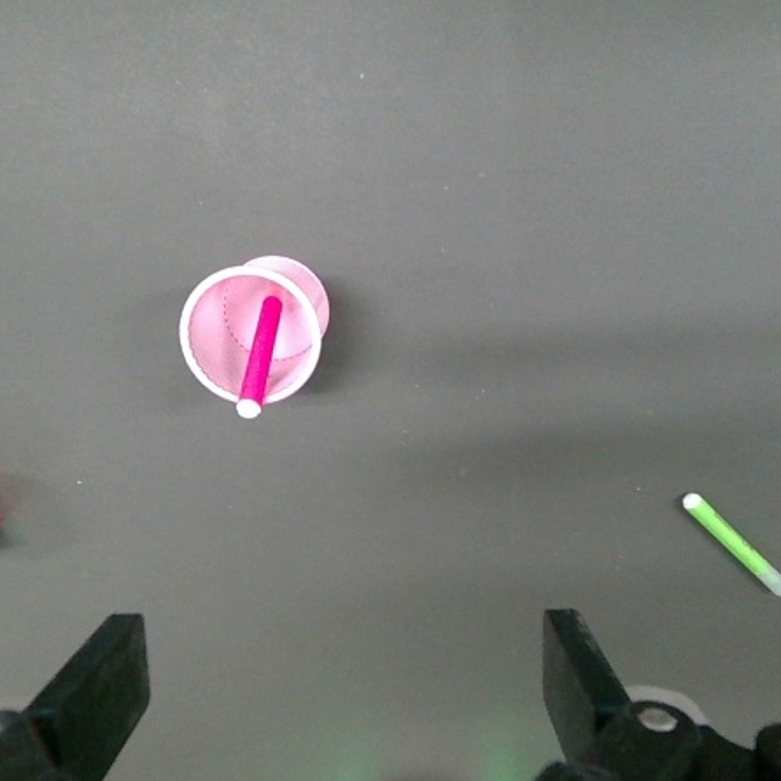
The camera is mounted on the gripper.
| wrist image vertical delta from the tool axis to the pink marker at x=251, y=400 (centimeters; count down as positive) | -3.9 |
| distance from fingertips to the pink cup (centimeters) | 38.3 |
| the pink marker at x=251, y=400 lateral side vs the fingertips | left |
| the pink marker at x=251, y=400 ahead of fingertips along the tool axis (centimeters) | 26.6 |
